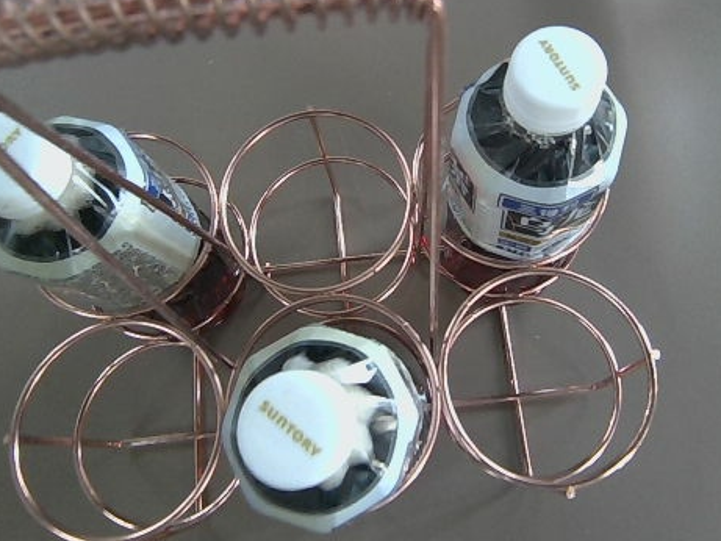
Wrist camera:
Wider than 1 cm? I mean the cap at column 555, row 77. Write 1 for yes and 0 for no.
Answer: 1
i need the depth for the cap at column 555, row 77
Answer: The distance between the lens and the cap at column 555, row 77 is 22.7 cm.
